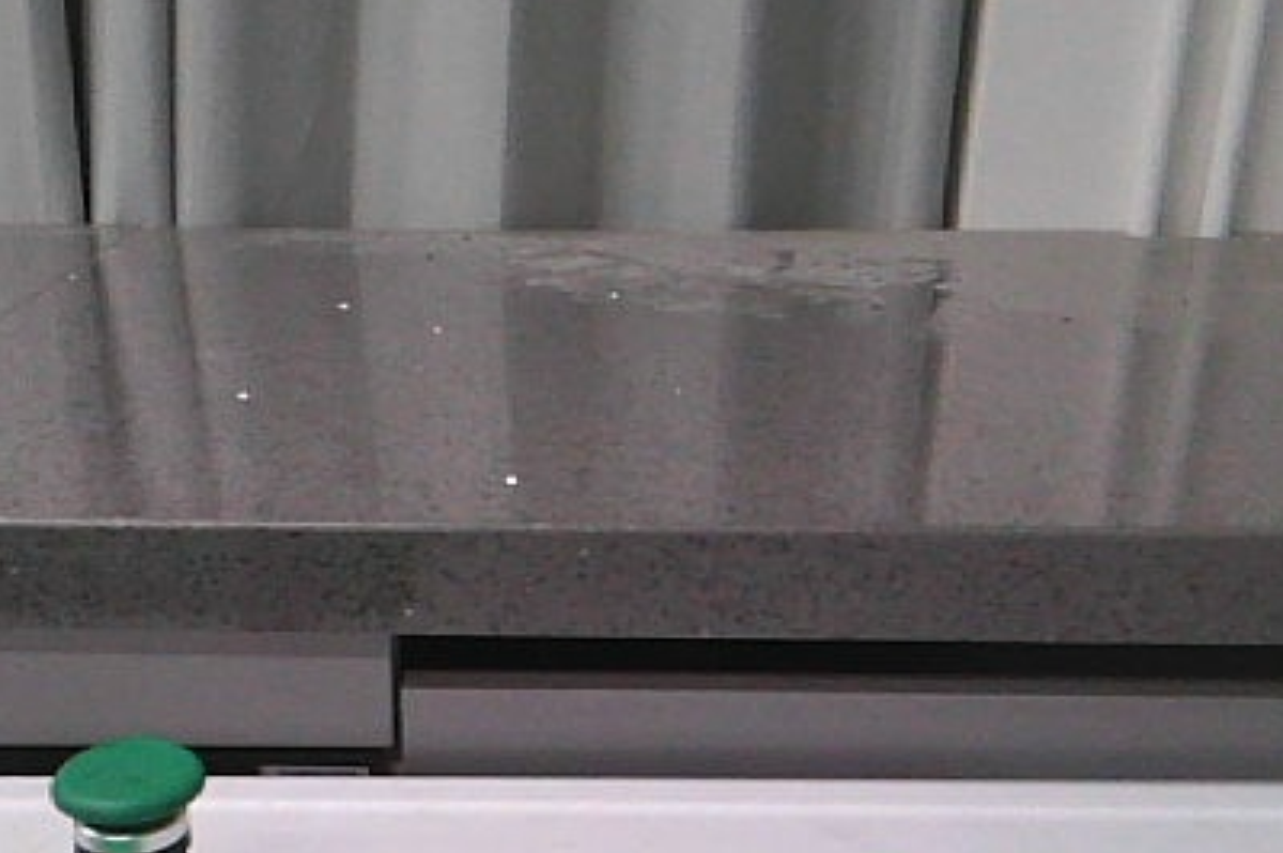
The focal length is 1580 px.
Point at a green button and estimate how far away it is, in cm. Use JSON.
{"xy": [120, 787], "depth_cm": 39.8}
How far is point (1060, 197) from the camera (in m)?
1.08
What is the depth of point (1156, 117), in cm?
104.8
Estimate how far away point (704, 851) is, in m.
0.52
